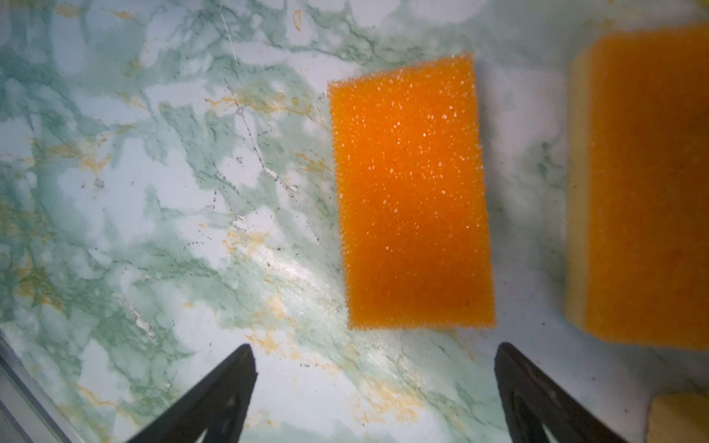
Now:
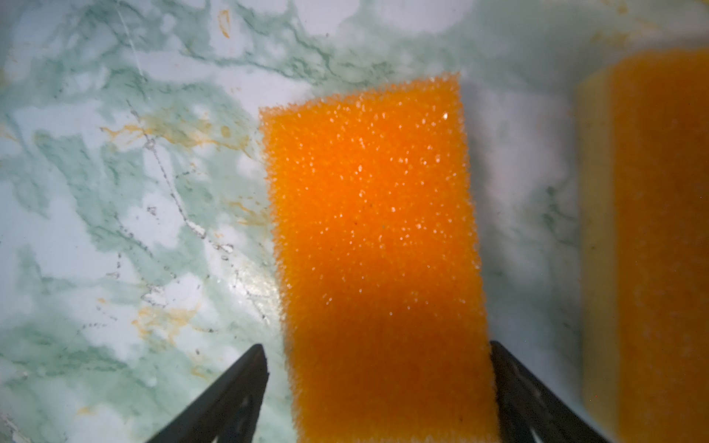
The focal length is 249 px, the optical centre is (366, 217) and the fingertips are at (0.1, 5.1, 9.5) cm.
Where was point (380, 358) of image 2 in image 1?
[406, 256]
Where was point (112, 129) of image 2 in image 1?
[213, 100]
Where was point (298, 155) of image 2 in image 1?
[354, 115]
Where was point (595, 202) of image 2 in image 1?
[577, 150]
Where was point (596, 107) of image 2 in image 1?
[581, 77]
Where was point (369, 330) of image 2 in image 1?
[401, 238]
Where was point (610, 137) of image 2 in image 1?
[588, 99]
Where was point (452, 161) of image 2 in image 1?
[466, 116]
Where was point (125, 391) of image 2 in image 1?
[216, 291]
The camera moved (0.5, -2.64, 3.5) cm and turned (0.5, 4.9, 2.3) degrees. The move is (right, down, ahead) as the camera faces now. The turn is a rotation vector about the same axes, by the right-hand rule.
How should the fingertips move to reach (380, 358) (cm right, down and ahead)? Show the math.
Match in image 1: (406, 256)
Lens distortion: small
With the camera's turn undone = (406, 256) rotated by (-0.5, -4.9, -2.3) degrees = (386, 257)
Disparity in y = 257 - 358 = -101 px
Pixels from centre = 257 - 217 = 40 px
Depth = (focal length * move down - pixels from centre * move ahead) / disparity = (249 * (-2.64) - 40 * 3.5) / (-101) = (-657.36 - 140) / (-101) = -797.36 / (-101) = 7.9 cm
Right of the camera: about 0.5 cm
Down from the camera: about 4.2 cm
Offset = (right, down, depth) - fingertips = (0.5, 4.2, 7.9) - (0.1, 5.1, 9.5) = (0.4, -0.9, -1.6) cm
If I closed now, would that point be between the fingertips? maybe
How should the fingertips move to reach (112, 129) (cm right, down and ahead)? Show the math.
Match in image 1: (213, 100)
Lens distortion: small
With the camera's turn undone = (213, 100) rotated by (-0.5, -4.9, -2.3) degrees = (178, 103)
Disparity in x = 178 - 112 = 66 px
Pixels from centre = 178 - 366 = -188 px
Depth = (focal length * move right - pixels from centre * move ahead) / disparity = (249 * 0.5 - (-188) * 3.5) / 66 = (124.5 - (-658)) / 66 = 782.5 / 66 = 11.9 cm
Right of the camera: about -12.3 cm
Down from the camera: about -3.9 cm
Offset = (right, down, depth) - fingertips = (-12.3, -3.9, 11.9) - (0.1, 5.1, 9.5) = (-12.4, -9.0, 2.4) cm
If I closed now, would that point be between the fingertips? no
